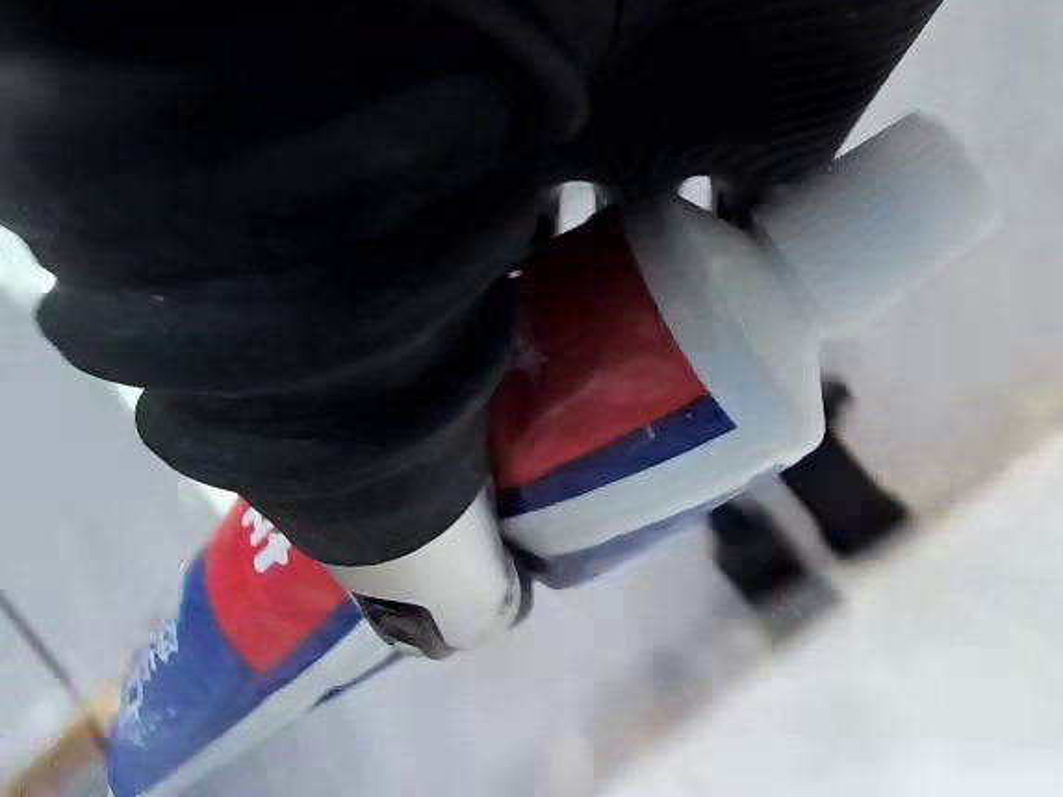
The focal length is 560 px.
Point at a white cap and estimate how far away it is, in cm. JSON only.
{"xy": [872, 223], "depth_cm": 7.6}
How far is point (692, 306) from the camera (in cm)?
7.2
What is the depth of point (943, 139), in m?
0.078
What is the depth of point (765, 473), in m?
0.078
